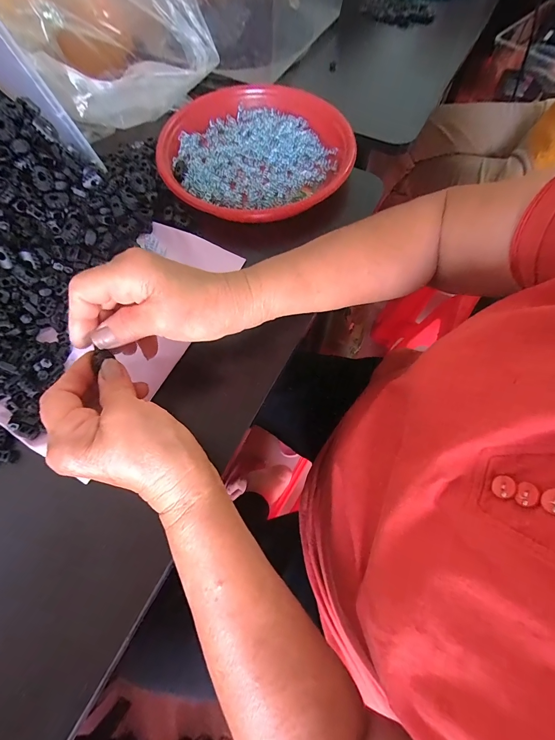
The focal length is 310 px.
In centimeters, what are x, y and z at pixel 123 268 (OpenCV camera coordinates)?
(-9.8, -6.5, 20.0)

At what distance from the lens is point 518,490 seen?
168 mm

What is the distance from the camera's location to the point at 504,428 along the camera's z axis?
0.170 metres

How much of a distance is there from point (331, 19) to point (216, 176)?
426 millimetres

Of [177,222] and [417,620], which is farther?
[177,222]

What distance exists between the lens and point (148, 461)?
19.5 cm

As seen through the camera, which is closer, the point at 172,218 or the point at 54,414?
the point at 54,414

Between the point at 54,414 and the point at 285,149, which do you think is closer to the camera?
the point at 54,414

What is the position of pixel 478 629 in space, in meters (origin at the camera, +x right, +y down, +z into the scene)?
(0.096, 0.124, 0.149)

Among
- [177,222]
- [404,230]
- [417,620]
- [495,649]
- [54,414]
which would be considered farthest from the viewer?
[177,222]

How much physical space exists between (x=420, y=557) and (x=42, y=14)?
0.676m

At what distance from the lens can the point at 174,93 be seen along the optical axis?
0.436m

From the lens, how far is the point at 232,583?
0.652 feet

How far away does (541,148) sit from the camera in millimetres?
564

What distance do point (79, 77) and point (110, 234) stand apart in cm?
17.8

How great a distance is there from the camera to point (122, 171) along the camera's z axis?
0.380 m

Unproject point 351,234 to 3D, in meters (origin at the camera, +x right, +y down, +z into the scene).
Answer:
(0.068, -0.124, 0.288)

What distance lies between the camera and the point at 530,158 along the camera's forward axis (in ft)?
1.903

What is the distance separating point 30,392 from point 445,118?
888mm

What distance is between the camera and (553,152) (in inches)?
22.01

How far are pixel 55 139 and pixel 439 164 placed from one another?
0.740m

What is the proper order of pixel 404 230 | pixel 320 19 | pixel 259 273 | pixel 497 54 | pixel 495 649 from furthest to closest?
pixel 497 54 → pixel 320 19 → pixel 404 230 → pixel 259 273 → pixel 495 649

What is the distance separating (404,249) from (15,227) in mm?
374
